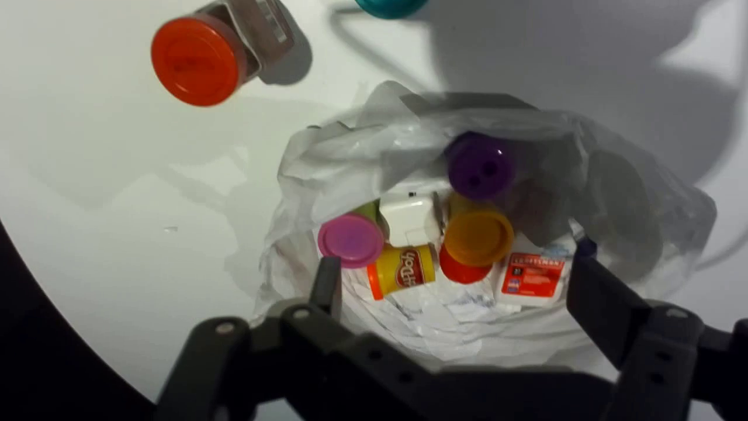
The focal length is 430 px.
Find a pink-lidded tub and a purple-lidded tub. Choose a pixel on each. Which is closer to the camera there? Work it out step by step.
Pink-lidded tub: pixel (351, 240), depth ≈ 33.0 cm
Purple-lidded tub: pixel (480, 169), depth ≈ 28.4 cm
Depths: 28.4 < 33.0
Closer: purple-lidded tub
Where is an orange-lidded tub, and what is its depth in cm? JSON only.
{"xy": [478, 236], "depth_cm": 32.3}
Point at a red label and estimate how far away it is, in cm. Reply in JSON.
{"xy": [533, 276], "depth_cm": 35.9}
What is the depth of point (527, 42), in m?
0.293
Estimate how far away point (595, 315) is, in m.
0.141
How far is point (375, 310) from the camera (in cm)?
41.8
